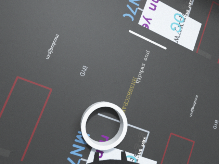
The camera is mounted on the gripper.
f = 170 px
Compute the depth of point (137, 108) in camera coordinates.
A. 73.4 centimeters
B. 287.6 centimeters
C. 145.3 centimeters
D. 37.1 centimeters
D
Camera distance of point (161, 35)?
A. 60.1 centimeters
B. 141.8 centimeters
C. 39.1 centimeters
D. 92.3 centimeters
C
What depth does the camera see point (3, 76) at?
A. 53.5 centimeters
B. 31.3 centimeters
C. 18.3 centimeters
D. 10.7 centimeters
B
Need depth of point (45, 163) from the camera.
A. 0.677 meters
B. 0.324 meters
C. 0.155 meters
B
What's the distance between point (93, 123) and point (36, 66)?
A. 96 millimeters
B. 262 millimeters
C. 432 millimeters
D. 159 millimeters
D
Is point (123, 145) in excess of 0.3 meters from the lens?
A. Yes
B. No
A
